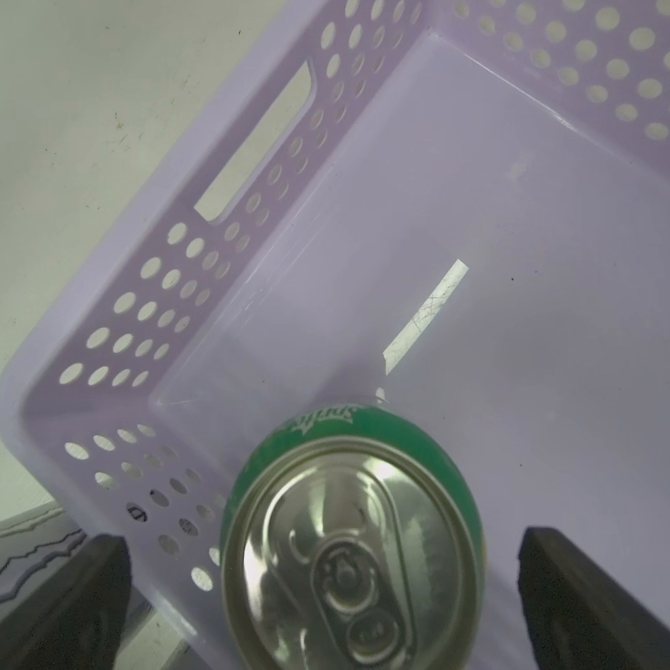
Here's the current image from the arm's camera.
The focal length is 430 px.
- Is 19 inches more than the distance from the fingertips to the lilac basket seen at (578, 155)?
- yes
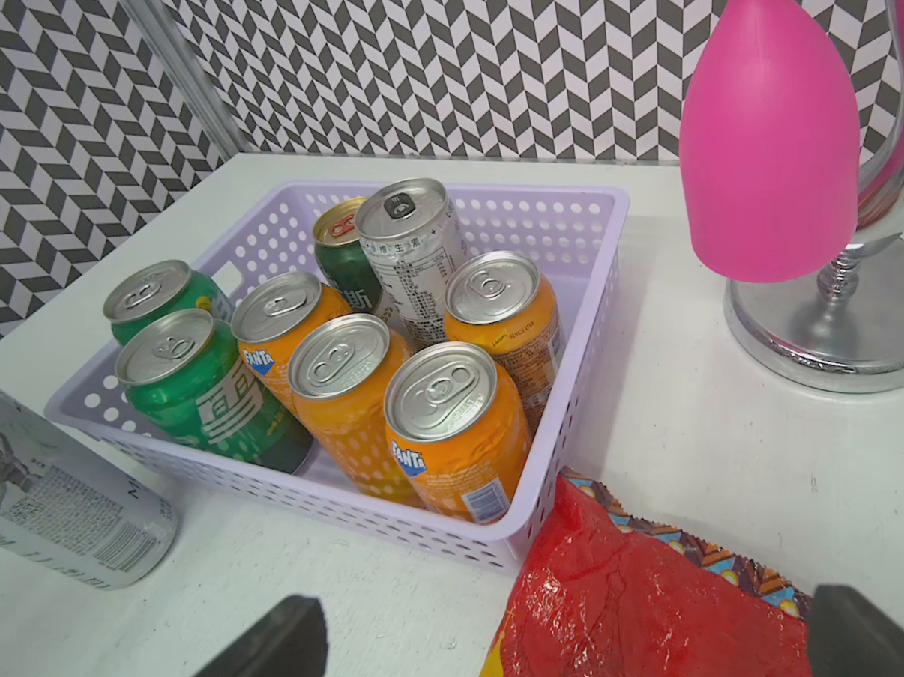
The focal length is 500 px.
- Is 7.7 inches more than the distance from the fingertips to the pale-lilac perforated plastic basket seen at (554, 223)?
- no
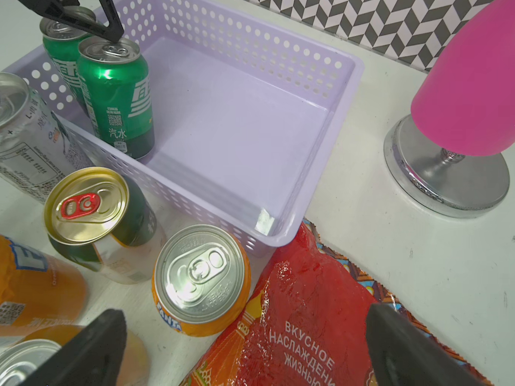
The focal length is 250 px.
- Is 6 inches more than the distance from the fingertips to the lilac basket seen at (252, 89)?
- no
